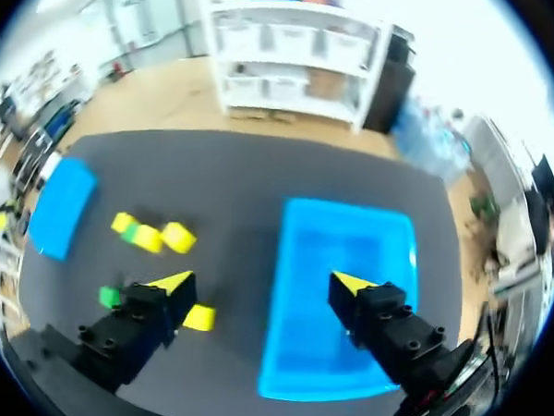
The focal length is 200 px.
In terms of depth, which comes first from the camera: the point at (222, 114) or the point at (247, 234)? point at (247, 234)
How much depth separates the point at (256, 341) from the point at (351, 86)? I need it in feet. 4
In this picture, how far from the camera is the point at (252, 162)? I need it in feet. 1
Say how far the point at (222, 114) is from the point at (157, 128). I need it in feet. 2
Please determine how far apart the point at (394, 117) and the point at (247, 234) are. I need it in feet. 5
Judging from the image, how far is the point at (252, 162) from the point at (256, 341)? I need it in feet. 1
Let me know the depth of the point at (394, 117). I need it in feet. 4
